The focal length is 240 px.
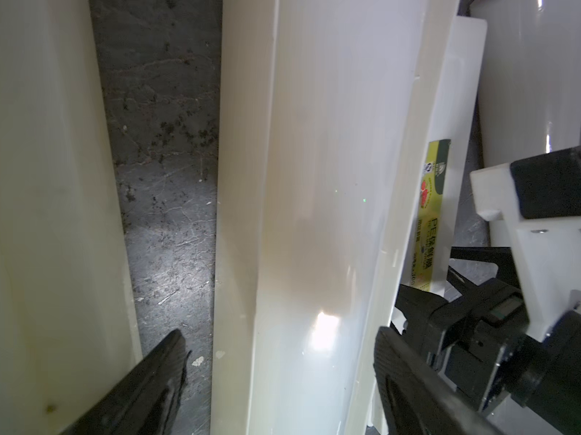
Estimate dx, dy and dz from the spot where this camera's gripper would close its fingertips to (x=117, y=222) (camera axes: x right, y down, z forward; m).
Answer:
(-0.083, -0.045, 0.022)

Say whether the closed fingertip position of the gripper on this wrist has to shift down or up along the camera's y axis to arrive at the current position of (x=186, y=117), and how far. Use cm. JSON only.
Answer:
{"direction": "up", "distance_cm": 9.5}

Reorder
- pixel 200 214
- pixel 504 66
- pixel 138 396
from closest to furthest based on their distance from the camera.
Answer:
pixel 138 396 → pixel 200 214 → pixel 504 66

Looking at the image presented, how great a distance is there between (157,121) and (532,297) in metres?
0.21

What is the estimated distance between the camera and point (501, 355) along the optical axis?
0.428 ft

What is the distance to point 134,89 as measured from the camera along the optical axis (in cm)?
10.8

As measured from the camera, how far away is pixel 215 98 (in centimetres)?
12.5

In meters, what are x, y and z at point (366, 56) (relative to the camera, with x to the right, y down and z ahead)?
(0.029, -0.058, 0.092)

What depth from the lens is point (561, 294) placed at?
0.13m

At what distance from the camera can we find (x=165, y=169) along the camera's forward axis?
12.3 centimetres

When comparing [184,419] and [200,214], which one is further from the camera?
[184,419]

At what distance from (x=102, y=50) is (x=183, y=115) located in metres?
0.04

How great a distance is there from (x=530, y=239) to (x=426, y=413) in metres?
0.12

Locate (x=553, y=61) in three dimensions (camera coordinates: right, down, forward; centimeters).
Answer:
(19.0, -10.6, 18.1)

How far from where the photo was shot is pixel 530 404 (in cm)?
14.2

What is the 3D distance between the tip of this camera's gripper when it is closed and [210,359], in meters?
0.10

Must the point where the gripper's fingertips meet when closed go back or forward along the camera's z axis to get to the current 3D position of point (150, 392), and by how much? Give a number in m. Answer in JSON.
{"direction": "back", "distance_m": 0.026}

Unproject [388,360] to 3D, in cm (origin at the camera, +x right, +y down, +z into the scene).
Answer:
(3.4, 4.6, 8.8)

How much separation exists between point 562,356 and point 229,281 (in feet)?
0.57

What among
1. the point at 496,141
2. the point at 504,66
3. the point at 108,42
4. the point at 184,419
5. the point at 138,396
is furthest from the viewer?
the point at 496,141

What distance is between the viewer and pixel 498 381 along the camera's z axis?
14.1 cm

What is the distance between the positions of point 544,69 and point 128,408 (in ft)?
0.98

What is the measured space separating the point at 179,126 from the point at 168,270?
0.08 metres

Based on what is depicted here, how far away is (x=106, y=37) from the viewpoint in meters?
0.10

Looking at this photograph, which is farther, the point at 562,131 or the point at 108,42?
the point at 562,131

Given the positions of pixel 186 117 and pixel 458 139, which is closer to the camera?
pixel 186 117

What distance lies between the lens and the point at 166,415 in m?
0.08
